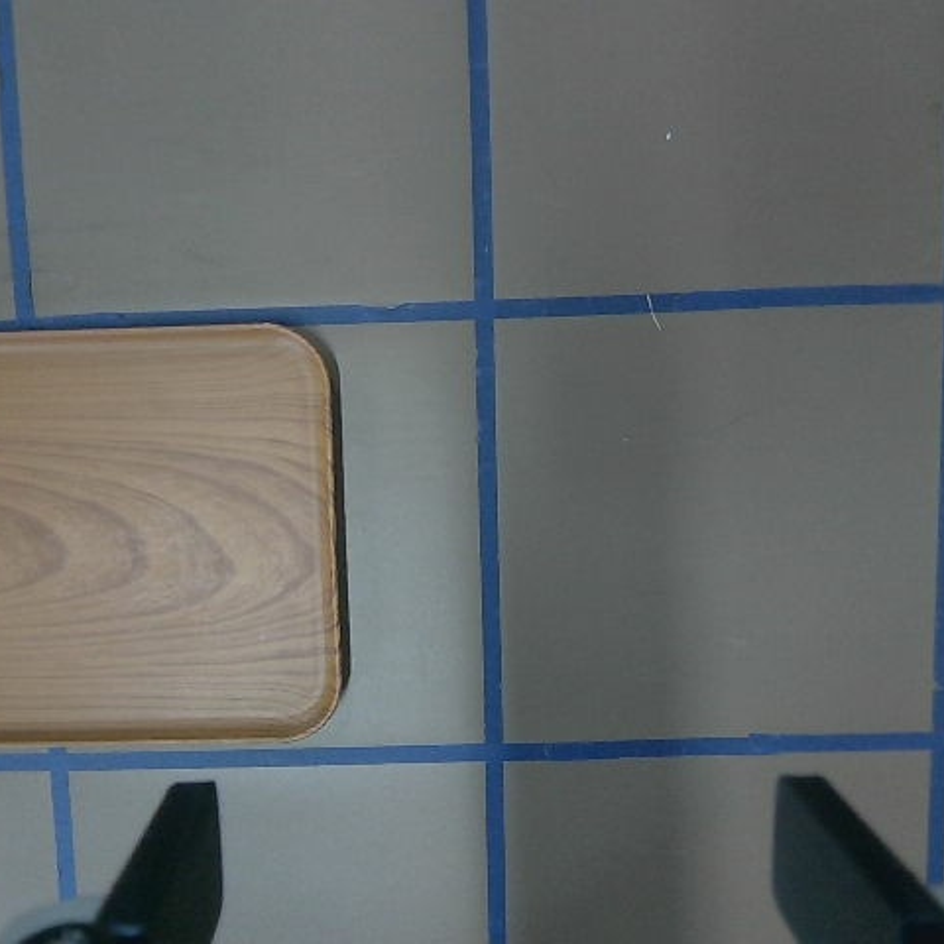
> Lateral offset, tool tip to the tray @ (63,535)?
8.1 inches left
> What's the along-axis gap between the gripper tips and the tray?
13.2 inches
